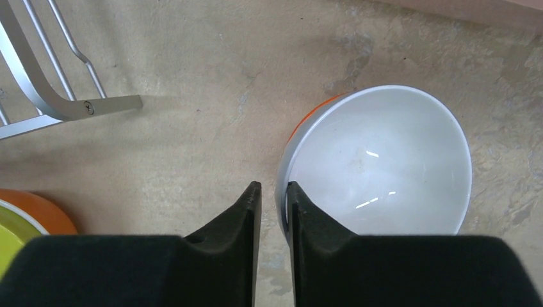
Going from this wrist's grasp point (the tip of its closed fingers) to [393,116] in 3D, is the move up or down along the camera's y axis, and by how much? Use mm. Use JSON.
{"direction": "up", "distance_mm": 41}

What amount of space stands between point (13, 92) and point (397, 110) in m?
0.283

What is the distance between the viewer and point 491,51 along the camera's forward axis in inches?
8.65

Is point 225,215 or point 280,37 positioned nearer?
point 225,215

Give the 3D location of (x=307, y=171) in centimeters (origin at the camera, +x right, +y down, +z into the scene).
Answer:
(2.0, 0.9, 18.5)

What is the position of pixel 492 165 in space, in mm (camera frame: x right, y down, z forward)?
(191, 7, 243)

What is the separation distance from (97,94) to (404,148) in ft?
0.763

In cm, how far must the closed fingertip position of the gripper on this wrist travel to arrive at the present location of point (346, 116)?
6.7

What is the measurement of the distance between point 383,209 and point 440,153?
0.173ft

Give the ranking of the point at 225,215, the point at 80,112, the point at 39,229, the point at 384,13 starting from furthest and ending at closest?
the point at 384,13
the point at 39,229
the point at 80,112
the point at 225,215

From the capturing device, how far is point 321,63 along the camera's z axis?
0.218 m

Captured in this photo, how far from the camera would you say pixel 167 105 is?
0.222 meters

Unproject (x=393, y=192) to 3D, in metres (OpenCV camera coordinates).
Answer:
(0.081, 0.024, 0.193)

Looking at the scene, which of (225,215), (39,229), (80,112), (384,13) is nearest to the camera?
(225,215)

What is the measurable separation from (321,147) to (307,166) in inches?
0.63

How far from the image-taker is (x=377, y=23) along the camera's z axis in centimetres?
21.2

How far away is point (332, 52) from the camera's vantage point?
0.710ft

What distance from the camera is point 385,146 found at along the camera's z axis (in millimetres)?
187

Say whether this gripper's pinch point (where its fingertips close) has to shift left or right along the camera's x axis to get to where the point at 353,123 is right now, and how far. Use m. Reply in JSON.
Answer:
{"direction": "right", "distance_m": 0.051}

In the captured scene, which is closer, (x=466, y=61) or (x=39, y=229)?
(x=39, y=229)

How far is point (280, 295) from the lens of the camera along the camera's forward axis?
26.9 centimetres

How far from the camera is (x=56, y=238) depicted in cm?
3.5

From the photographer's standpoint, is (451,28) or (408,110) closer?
(408,110)

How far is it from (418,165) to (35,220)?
0.841ft

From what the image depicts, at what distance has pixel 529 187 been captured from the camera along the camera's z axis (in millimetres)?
250

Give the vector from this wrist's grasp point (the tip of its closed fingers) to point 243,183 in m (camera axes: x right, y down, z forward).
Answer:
(-0.027, 0.007, 0.091)

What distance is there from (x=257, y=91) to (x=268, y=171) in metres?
0.067
